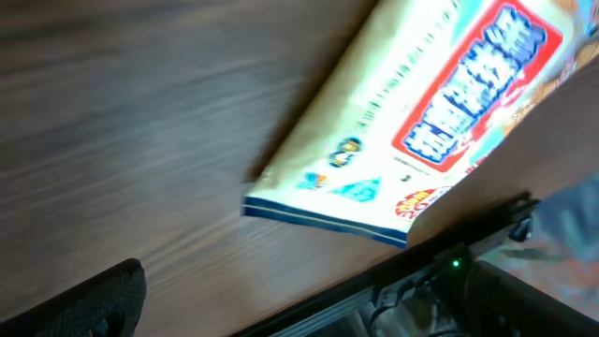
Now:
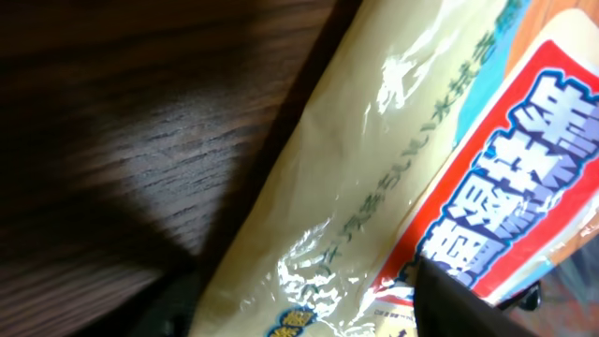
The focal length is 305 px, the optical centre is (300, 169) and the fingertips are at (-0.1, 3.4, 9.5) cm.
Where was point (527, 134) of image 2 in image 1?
[492, 44]
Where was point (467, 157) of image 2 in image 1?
[457, 55]
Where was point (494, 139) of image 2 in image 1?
[473, 46]
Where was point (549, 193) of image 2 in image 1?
[502, 83]
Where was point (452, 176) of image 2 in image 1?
[448, 67]
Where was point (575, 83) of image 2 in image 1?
[521, 15]
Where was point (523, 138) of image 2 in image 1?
[490, 46]
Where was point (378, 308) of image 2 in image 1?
[398, 156]
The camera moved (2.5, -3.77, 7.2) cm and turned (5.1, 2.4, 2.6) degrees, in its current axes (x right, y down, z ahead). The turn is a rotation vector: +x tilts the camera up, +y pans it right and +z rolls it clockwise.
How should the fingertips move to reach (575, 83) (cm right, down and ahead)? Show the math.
In image 1: (521, 15)
Lens distortion: small
Without the rotation = (521, 15) rotated by (-5.1, -2.4, -2.6) degrees = (488, 43)
Shift in x = 488 - 575 = -87 px
Pixels from centre = 488 - 300 = 188 px
Depth = (focal length × move right - pixels from centre × move ahead) / shift = (305 × 2.5 - 188 × 7.2) / (-87) = (762.5 - 1353.6) / (-87) = -591.1 / (-87) = 6.8 cm
Right of the camera = (x - centre x) × depth / focal length = (575 - 300) × 6.8 / 305 = 6.1 cm
Down from the camera = (y - centre y) × depth / focal length = (83 - 169) × 6.8 / 305 = -1.9 cm
From the fingertips = (right, down, depth) - fingertips = (6.1, -1.9, 6.8) - (-0.1, 3.4, 9.5) = (6.2, -5.3, -2.7) cm
Is that point where the fingertips would close? no
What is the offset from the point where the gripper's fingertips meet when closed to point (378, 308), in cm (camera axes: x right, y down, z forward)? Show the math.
In image 1: (398, 156)
Lens distortion: small
Without the rotation = (398, 156) rotated by (-5.1, -2.4, -2.6) degrees = (384, 179)
Shift in y = 179 - 308 = -129 px
Pixels from centre = 179 - 169 = 10 px
Depth = (focal length × move down - pixels from centre × move ahead) / shift = (305 × (-3.77) - 10 × 7.2) / (-129) = (-1149.85 - 72) / (-129) = -1221.85 / (-129) = 9.5 cm
Right of the camera = (x - centre x) × depth / focal length = (378 - 300) × 9.5 / 305 = 2.4 cm
Down from the camera = (y - centre y) × depth / focal length = (308 - 169) × 9.5 / 305 = 4.3 cm
From the fingertips = (right, down, depth) - fingertips = (2.4, 4.3, 9.5) - (-0.1, 3.4, 9.5) = (2.5, 0.9, 0.0) cm
Is that point where the fingertips would close? maybe
